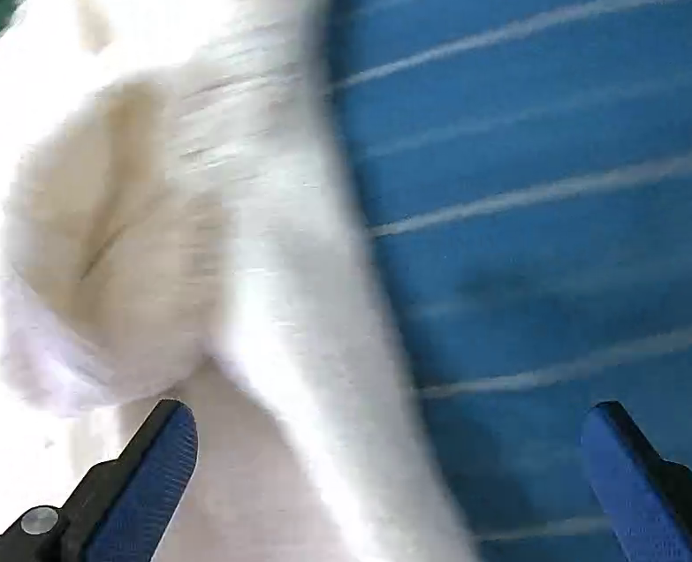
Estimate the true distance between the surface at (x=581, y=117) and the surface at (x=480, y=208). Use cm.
5.0 cm
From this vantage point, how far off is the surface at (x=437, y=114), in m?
0.195 m
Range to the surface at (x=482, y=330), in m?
0.191 m
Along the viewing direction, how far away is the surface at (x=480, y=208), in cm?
18.9 cm
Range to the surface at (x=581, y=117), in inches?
6.8 in
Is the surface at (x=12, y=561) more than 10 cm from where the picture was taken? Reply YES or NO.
NO
